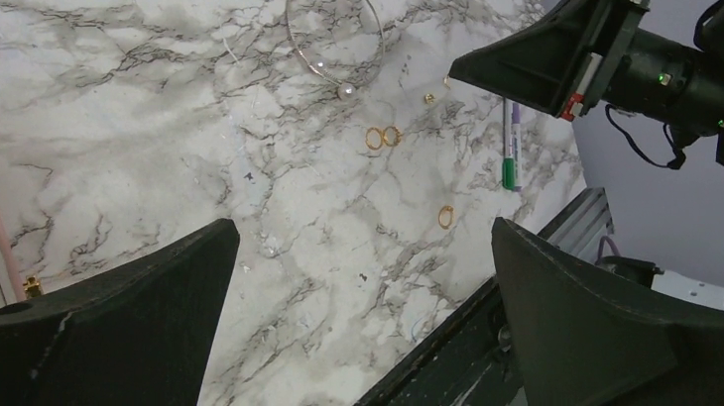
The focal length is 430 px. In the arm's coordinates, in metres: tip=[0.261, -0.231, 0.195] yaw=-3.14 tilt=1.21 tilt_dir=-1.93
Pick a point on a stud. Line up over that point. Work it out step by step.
Stud: pixel (429, 97)
Spot straight below the gripper: (179, 242)
Gap right in the image: about 0.245 m
Gap up in the image: about 0.164 m
Image right, in the arm's axes = (cos(yaw), sin(yaw)) = (cos(-3.14), sin(-3.14)) = (-1.000, -0.002)
Image up, in the arm's axes = (-sin(yaw), cos(yaw)) = (0.002, -1.000)
Move = gap right * image right + gap up * image up = 0.245 * (-1.000, -0.002) + 0.164 * (0.002, -1.000) = (-0.245, -0.164) m
Goal = tip + move = (0.261, -0.231) + (-0.245, -0.164) = (0.016, -0.395) m
Length of the move = sqrt((-0.245)^2 + (-0.164)^2) = 0.295 m
Lined up before the move (within 0.02 m)? 0.295 >= 0.02, so no
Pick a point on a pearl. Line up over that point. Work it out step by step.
Pearl: pixel (344, 90)
Spot straight below the gripper: (179, 242)
Gap right in the image: about 0.124 m
Gap up in the image: about 0.137 m
Image right, in the arm's axes = (cos(yaw), sin(yaw)) = (cos(-3.14), sin(-3.14)) = (-1.000, -0.002)
Image up, in the arm's axes = (-sin(yaw), cos(yaw)) = (0.002, -1.000)
Move = gap right * image right + gap up * image up = 0.124 * (-1.000, -0.002) + 0.137 * (0.002, -1.000) = (-0.124, -0.137) m
Goal = tip + move = (0.261, -0.231) + (-0.124, -0.137) = (0.137, -0.368) m
Length of the move = sqrt((-0.124)^2 + (-0.137)^2) = 0.185 m
Lined up before the move (within 0.02 m)? 0.185 >= 0.02, so no
